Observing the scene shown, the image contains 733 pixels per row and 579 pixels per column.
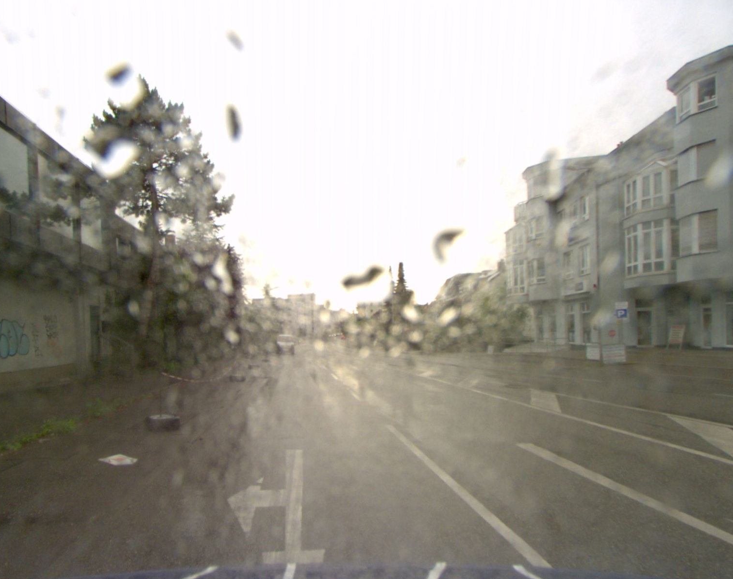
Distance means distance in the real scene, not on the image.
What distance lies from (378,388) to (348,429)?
243 inches

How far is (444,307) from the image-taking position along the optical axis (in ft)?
273

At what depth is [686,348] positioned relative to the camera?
83.1ft

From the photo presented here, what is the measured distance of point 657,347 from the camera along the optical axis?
25.4 m

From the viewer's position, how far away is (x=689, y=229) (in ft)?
71.9

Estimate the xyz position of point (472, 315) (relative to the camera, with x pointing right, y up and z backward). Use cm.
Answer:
(1114, -309, -5149)

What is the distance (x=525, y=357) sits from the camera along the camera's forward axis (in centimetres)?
2726

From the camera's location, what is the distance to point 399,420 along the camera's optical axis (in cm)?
871

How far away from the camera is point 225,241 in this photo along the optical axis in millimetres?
35022

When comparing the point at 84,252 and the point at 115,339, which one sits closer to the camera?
the point at 84,252

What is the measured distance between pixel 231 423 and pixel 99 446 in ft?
8.72

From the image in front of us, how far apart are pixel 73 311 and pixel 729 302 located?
27.4 m

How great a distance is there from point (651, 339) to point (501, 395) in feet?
63.8

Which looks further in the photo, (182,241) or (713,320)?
(182,241)

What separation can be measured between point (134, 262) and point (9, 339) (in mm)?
7674

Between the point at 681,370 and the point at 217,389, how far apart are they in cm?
1615

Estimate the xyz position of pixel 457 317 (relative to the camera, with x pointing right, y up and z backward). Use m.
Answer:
(9.31, -3.22, -50.29)

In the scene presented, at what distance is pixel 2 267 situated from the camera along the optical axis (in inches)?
395

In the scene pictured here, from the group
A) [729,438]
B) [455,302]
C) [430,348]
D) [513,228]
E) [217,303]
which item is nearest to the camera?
[729,438]

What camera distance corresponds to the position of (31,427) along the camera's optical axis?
694cm

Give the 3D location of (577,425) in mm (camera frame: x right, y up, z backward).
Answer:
(3564, -2400, -8139)

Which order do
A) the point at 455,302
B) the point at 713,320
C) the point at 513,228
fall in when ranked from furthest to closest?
the point at 455,302, the point at 513,228, the point at 713,320
